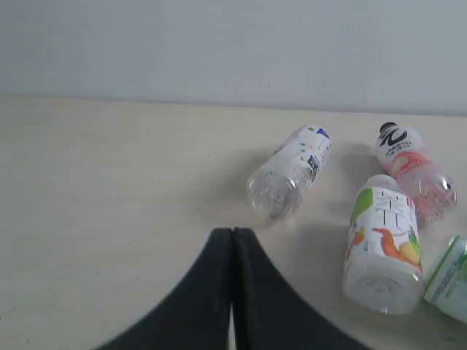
<question>Could you tell me the width of the slim bottle located at 291,171?
A: 10.0 centimeters B: 17.0 centimeters C: 28.9 centimeters D: 5.9 centimeters</question>
<answer>D</answer>
<question>How much distance separates the camera from the orange-fruit bottle located at 383,241?
A: 32.2 centimeters B: 7.7 centimeters C: 12.5 centimeters D: 20.0 centimeters</question>
<answer>A</answer>
<question>How far is the slim bottle located at 291,171 from the orange-fruit bottle located at 383,241?
A: 12.3 centimeters B: 4.9 centimeters C: 3.1 centimeters D: 7.8 centimeters</question>
<answer>A</answer>
<question>How far is the slim bottle located at 291,171 from where the picture was taken?
A: 89.0 centimeters B: 40.6 centimeters</question>
<answer>B</answer>
